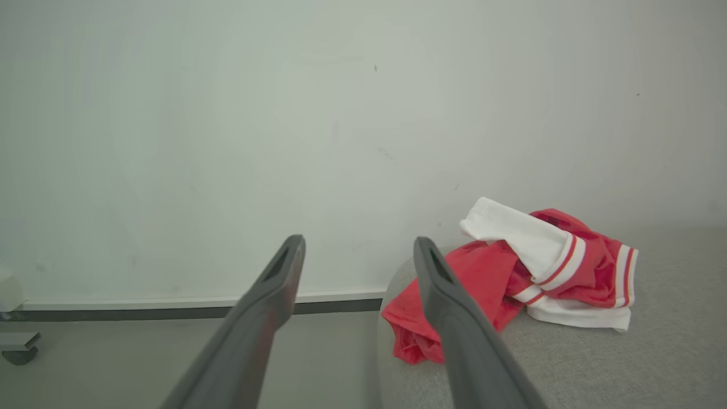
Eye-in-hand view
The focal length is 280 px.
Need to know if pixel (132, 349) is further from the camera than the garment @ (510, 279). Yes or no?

yes

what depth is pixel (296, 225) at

about 0.647 m

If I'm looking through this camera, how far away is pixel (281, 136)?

about 0.558 m

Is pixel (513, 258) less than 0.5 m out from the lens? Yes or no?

yes

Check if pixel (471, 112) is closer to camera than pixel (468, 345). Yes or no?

no

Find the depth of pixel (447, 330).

about 0.076 m

